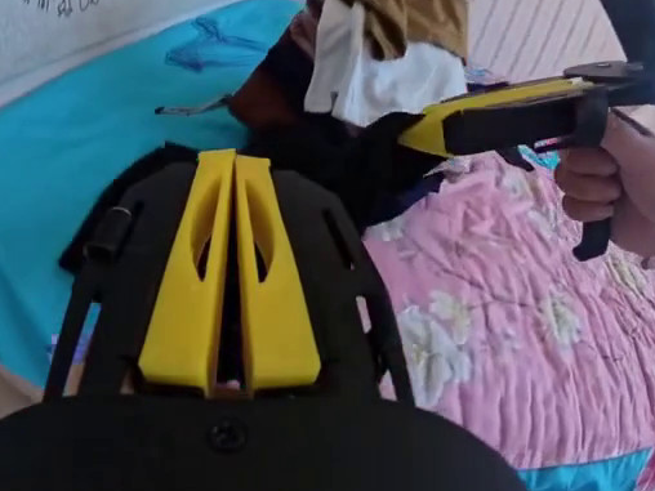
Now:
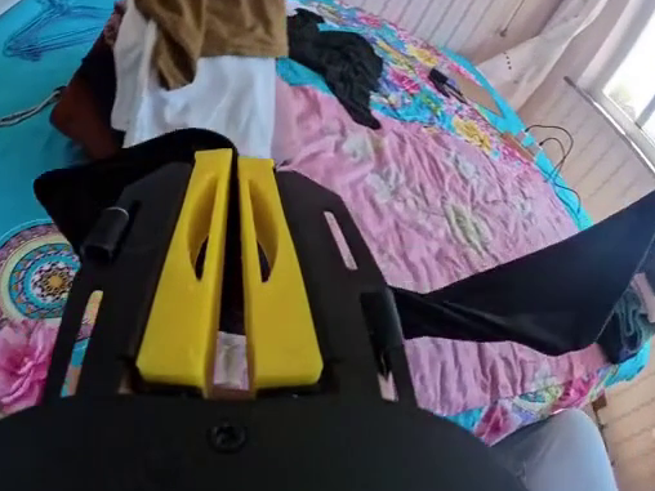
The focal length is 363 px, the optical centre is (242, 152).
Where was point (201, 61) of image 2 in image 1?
[408, 41]
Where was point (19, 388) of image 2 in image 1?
hidden
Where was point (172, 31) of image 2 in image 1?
[381, 9]
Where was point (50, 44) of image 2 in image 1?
[212, 60]
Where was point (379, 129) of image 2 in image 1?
[532, 170]
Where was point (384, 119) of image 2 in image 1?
[532, 164]
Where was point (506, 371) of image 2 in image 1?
out of view
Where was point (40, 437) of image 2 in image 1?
on the gripper
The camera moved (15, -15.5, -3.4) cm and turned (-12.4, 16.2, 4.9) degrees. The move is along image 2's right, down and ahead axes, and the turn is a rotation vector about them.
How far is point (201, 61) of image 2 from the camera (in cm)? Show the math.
Same point in image 1: (408, 41)
Lens distortion: too large to triangulate
Estimated depth ~ 55.0 cm
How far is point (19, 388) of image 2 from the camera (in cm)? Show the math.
Same point in image 1: hidden, so can't triangulate
Estimated depth ~ 37.8 cm
